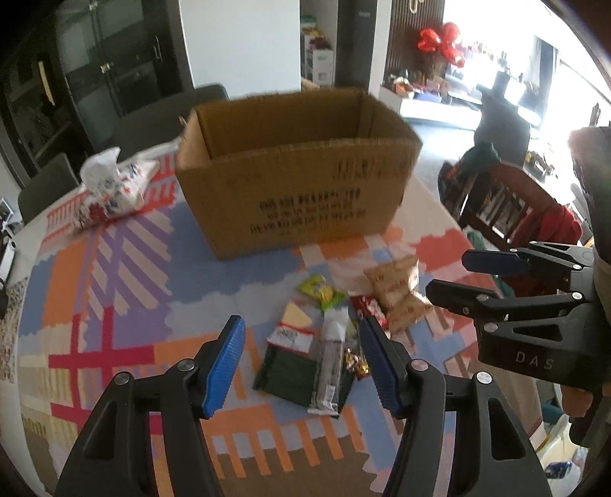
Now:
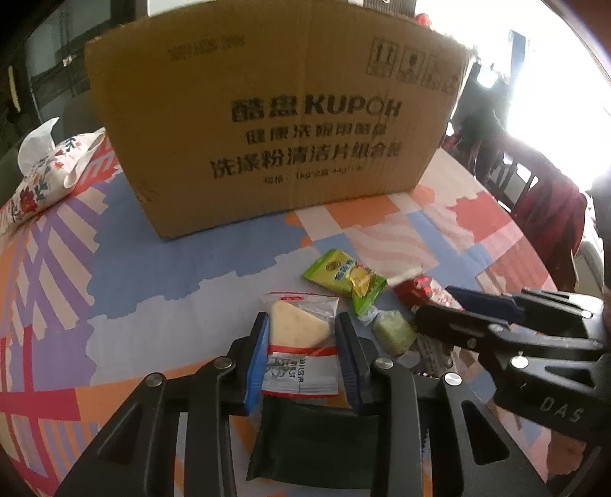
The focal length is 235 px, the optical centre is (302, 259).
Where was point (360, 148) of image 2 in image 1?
[336, 215]
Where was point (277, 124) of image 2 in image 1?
[284, 210]
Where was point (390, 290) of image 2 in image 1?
[348, 299]
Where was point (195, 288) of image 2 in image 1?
[238, 290]
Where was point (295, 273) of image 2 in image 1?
[294, 286]
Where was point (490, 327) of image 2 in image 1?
on the gripper
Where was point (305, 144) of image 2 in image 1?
[301, 217]
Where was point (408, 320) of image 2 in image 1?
[352, 319]
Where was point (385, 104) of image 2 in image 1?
[349, 192]
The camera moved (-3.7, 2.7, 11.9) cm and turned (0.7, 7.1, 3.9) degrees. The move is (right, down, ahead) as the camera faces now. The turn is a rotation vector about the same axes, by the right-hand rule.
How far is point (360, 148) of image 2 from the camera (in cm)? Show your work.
In image 1: (336, 215)
Lens distortion: too large to triangulate
Estimated depth: about 14.3 cm
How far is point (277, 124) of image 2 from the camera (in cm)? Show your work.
In image 1: (284, 210)
Lens distortion: too large to triangulate
Estimated depth: about 11.0 cm
